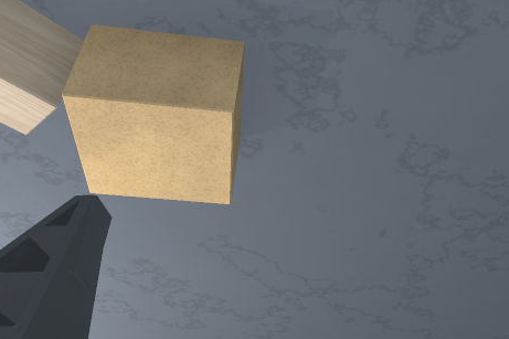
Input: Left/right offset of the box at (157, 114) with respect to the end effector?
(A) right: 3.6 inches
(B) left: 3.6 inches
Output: B
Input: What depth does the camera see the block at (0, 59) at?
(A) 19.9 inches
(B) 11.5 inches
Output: B
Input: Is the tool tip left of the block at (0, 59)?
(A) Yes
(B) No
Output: B
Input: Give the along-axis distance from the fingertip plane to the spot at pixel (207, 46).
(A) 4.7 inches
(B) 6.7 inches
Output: B
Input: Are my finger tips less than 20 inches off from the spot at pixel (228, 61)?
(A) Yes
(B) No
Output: A
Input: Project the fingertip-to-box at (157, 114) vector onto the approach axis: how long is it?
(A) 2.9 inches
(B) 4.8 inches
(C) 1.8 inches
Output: B
